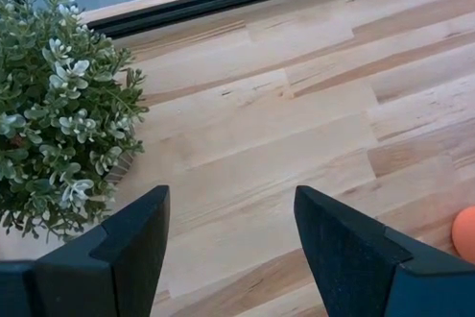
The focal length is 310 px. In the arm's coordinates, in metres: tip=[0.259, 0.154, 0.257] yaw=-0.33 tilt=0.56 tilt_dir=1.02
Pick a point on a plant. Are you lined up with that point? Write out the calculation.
Plant: pixel (19, 111)
Where the gripper would land: (188, 205)
Offset right in the picture ≈ -0.104 m
Offset up in the picture ≈ 0.049 m
Picture right, in the arm's axes = (cos(yaw), sin(yaw)) = (cos(-0.33), sin(-0.33)) = (0.946, -0.324)
Picture up, in the arm's axes = (-sin(yaw), cos(yaw)) = (0.324, 0.946)
Move = offset right × picture right + offset up × picture up = -0.104 × (0.946, -0.324) + 0.049 × (0.324, 0.946) = (-0.083, 0.080) m
Goal = tip + move = (0.259, 0.154) + (-0.083, 0.080) = (0.176, 0.234) m
Distance to move = √((-0.083)² + 0.080²) = 0.115 m
Lined up (within 0.02 m)? 0.115 ≥ 0.02, so no
